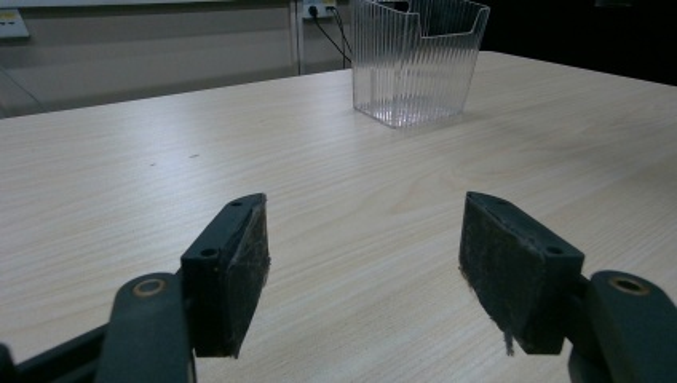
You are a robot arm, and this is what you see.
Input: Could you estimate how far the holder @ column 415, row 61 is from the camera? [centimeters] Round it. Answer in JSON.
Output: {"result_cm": 34}
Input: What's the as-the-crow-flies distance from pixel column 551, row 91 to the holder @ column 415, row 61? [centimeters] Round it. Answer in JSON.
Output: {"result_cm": 34}
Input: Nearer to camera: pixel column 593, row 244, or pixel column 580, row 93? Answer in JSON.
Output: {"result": "pixel column 593, row 244"}
